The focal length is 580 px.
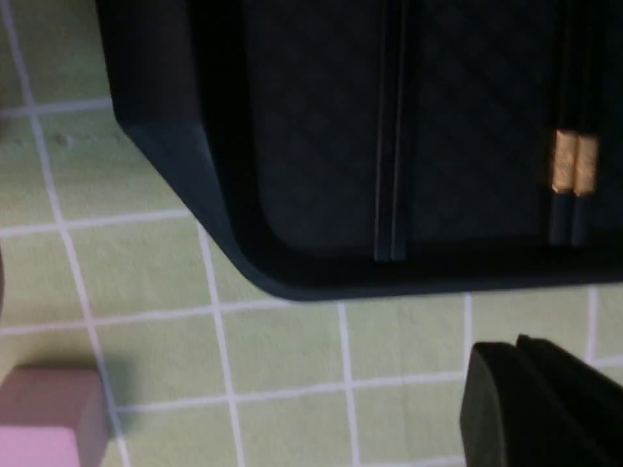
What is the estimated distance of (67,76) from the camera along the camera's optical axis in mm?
193

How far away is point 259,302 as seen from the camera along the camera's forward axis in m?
0.22

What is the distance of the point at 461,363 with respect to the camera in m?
0.24

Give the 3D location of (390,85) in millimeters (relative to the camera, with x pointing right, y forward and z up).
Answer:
(26, 197, 49)

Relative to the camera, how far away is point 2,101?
19.4cm

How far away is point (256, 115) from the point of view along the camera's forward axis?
0.632 ft

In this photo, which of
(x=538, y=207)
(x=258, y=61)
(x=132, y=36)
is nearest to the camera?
(x=132, y=36)

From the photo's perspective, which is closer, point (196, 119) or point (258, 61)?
point (196, 119)

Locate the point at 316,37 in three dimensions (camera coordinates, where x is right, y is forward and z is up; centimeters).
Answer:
(0.1, 19.0, 6.3)

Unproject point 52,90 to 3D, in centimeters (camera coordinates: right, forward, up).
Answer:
(-8.7, 19.4, 4.8)

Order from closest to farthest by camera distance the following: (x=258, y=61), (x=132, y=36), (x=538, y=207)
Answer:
(x=132, y=36), (x=258, y=61), (x=538, y=207)

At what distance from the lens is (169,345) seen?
8.96 inches

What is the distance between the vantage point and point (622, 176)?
0.697 ft

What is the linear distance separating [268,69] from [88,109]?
0.06 meters

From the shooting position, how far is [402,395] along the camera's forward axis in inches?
9.49

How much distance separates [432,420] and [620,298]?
0.09 meters

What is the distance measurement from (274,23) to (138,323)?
0.12 meters

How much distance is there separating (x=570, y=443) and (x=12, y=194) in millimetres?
191

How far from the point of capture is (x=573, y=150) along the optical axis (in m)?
0.21

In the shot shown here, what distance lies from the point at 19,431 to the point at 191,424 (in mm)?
67

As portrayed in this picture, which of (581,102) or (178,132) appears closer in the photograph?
(178,132)

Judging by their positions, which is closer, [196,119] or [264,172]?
[196,119]

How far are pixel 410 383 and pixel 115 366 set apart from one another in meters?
0.12
